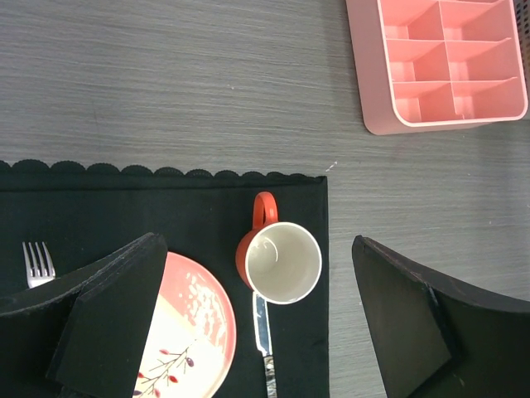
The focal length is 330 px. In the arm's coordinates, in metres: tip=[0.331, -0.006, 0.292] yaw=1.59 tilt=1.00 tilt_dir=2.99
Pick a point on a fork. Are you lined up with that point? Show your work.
Fork: at (39, 269)
Going straight down, the gripper lands at: (203, 236)
Offset right in the image ≈ -0.179 m
Offset up in the image ≈ -0.036 m
Image right, in the arm's axes = (cos(yaw), sin(yaw)) = (cos(1.59), sin(1.59)) = (-0.019, 1.000)
Image up, in the arm's axes = (-sin(yaw), cos(yaw)) = (-1.000, -0.019)
Move = offset right · image right + offset up · image up = -0.179 · (-0.019, 1.000) + (-0.036) · (-1.000, -0.019) = (0.039, -0.178) m
New position = tip + move = (0.331, -0.006) + (0.039, -0.178) = (0.370, -0.184) m
Length of the move = √(0.039² + (-0.178)²) = 0.182 m
Lined up (within 0.02 m)? 0.182 ≥ 0.02, so no
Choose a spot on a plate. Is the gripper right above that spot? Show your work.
Plate: at (190, 344)
Going straight down, the gripper lands at: (203, 236)
Offset right in the image ≈ -0.012 m
Offset up in the image ≈ -0.129 m
Image right, in the arm's axes = (cos(yaw), sin(yaw)) = (cos(1.59), sin(1.59)) = (-0.019, 1.000)
Image up, in the arm's axes = (-sin(yaw), cos(yaw)) = (-1.000, -0.019)
Move = offset right · image right + offset up · image up = -0.012 · (-0.019, 1.000) + (-0.129) · (-1.000, -0.019) = (0.129, -0.010) m
New position = tip + move = (0.331, -0.006) + (0.129, -0.010) = (0.460, -0.016) m
Length of the move = √(0.129² + (-0.010)²) = 0.129 m
Lined up (within 0.02 m)? 0.129 ≥ 0.02, so no
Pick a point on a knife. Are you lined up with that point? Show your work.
Knife: at (262, 329)
Going straight down, the gripper lands at: (203, 236)
Offset right in the image ≈ 0.078 m
Offset up in the image ≈ -0.119 m
Image right, in the arm's axes = (cos(yaw), sin(yaw)) = (cos(1.59), sin(1.59)) = (-0.019, 1.000)
Image up, in the arm's axes = (-sin(yaw), cos(yaw)) = (-1.000, -0.019)
Move = offset right · image right + offset up · image up = 0.078 · (-0.019, 1.000) + (-0.119) · (-1.000, -0.019) = (0.118, 0.080) m
New position = tip + move = (0.331, -0.006) + (0.118, 0.080) = (0.449, 0.074) m
Length of the move = √(0.118² + 0.080²) = 0.143 m
Lined up (within 0.02 m)? 0.143 ≥ 0.02, so no
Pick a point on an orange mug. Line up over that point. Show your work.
Orange mug: at (278, 256)
Going straight down, the gripper lands at: (203, 236)
Offset right in the image ≈ 0.095 m
Offset up in the image ≈ -0.025 m
Image right, in the arm's axes = (cos(yaw), sin(yaw)) = (cos(1.59), sin(1.59)) = (-0.019, 1.000)
Image up, in the arm's axes = (-sin(yaw), cos(yaw)) = (-1.000, -0.019)
Move = offset right · image right + offset up · image up = 0.095 · (-0.019, 1.000) + (-0.025) · (-1.000, -0.019) = (0.023, 0.095) m
New position = tip + move = (0.331, -0.006) + (0.023, 0.095) = (0.354, 0.089) m
Length of the move = √(0.023² + 0.095²) = 0.098 m
Lined up to begin with (within 0.02 m)? 0.098 ≥ 0.02, so no
